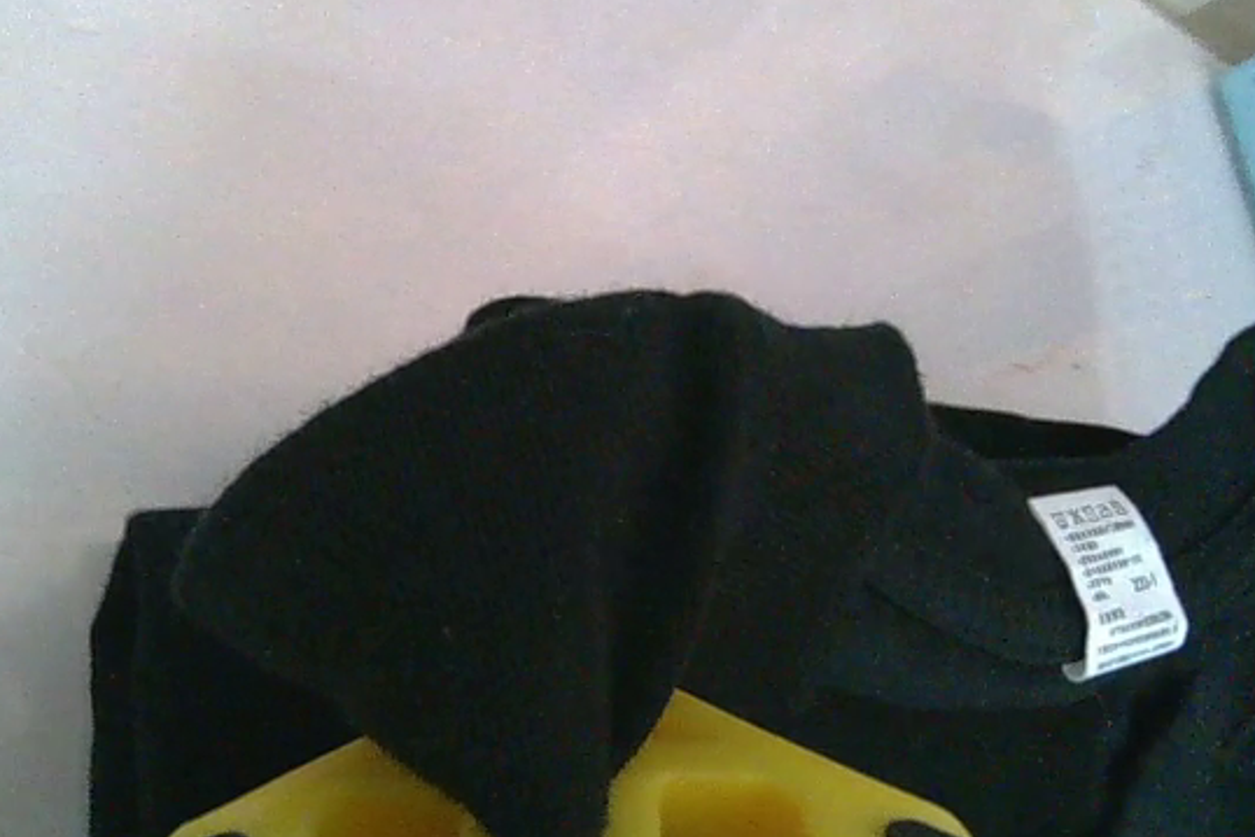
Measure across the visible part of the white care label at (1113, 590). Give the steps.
Physical span ≈ 2.8 cm
Edge pixels: (1092, 488), (1129, 666)
Apparent span = √((1129 - 1092)² + (666 - 488)²) = 182 px
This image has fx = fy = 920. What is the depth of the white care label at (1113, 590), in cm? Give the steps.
Distance = focal length · physical span / apparent span = 920 · 2.8 / 182 = 14.2 cm
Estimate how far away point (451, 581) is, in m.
0.065
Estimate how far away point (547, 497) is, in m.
0.069
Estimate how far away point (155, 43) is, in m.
0.156
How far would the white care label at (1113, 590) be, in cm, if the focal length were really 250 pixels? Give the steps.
Distance = focal length · physical span / apparent span = 250 · 2.8 / 182 = 3.8 cm
